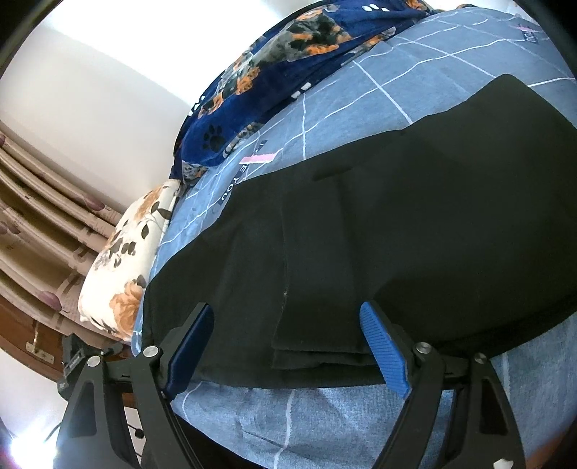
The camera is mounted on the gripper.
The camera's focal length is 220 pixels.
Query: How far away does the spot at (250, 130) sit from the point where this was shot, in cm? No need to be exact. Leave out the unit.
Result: 44
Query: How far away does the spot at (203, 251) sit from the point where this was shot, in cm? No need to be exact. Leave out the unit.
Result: 27
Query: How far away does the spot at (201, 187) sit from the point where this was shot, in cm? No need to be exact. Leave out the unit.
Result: 55
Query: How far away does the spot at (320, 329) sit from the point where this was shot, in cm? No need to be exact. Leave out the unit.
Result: 12
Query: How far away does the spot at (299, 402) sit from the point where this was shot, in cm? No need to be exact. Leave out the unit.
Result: 11
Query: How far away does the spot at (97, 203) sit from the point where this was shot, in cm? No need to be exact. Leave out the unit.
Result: 82
